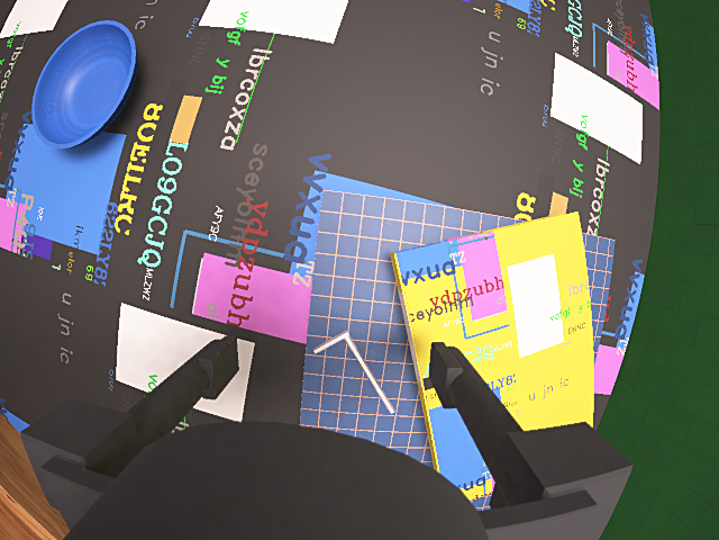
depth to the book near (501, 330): 7.7 in.
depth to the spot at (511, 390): 7.9 in.
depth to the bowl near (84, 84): 7.0 in.
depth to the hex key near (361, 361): 8.1 in.
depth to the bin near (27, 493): 6.3 in.
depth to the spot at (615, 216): 8.6 in.
